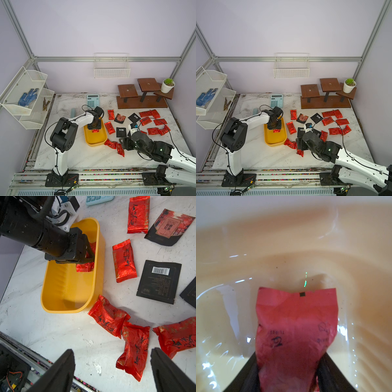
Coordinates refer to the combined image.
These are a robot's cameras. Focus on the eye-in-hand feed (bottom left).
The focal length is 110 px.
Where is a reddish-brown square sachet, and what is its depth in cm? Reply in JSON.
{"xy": [170, 226], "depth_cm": 27.1}
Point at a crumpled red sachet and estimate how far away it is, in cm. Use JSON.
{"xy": [133, 348], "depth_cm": 20.5}
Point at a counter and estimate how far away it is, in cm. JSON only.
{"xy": [58, 336], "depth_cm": 31.6}
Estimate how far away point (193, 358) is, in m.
0.195
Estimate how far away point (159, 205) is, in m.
0.305
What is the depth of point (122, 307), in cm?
27.0
